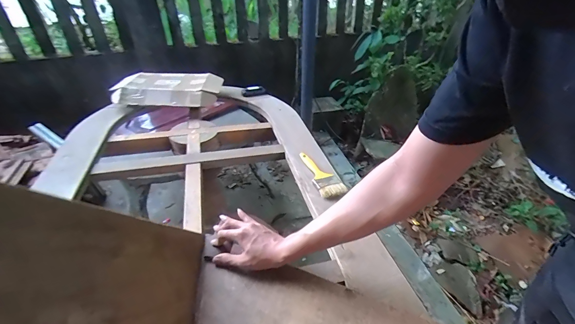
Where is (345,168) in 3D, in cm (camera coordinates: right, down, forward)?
(36.0, 4.1, 179.0)

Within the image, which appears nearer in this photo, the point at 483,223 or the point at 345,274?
the point at 345,274

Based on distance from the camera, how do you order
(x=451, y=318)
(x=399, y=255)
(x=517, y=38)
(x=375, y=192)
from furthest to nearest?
(x=399, y=255) > (x=451, y=318) > (x=375, y=192) > (x=517, y=38)

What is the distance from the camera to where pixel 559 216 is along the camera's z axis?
1.411 m

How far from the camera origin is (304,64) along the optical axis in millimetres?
1734

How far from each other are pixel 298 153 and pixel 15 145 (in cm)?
174.9

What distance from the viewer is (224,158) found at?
0.890 metres

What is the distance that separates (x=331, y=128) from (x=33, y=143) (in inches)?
74.95

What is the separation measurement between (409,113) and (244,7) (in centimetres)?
137.7

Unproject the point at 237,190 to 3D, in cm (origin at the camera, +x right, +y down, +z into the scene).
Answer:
(-31.3, 17.6, 178.0)

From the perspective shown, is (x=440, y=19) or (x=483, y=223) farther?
(x=483, y=223)

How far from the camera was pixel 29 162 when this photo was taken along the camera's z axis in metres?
1.395

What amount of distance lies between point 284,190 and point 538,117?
62.27 inches

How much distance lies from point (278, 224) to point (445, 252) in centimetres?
83.7

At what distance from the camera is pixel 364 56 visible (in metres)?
1.915

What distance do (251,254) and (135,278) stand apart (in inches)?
7.75

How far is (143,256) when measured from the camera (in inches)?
16.42

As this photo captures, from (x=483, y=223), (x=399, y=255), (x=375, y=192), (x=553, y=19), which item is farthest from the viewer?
(x=483, y=223)

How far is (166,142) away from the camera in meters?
1.001

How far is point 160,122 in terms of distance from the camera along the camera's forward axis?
146.9 centimetres

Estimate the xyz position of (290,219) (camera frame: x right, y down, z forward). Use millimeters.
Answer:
(19, 322, 1616)

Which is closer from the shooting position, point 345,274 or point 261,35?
point 345,274

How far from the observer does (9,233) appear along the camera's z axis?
0.261 metres
